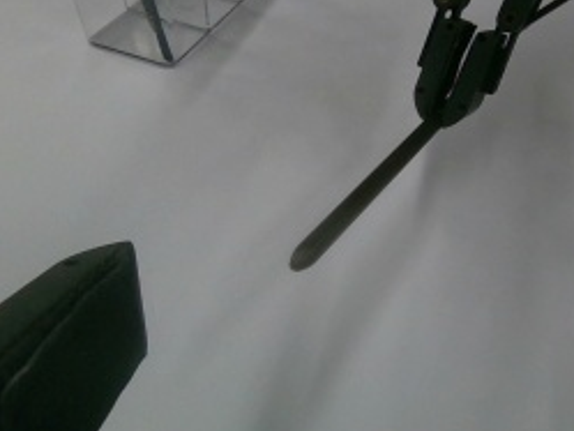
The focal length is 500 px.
The real-world distance between the stick seen at (363, 197) and the point at (510, 176) is approximately 12 cm.
In this image, the depth of the point at (510, 176) is roughly 24 cm.
From where the picture was taken, the stick seen at (363, 197) is about 16 cm away.
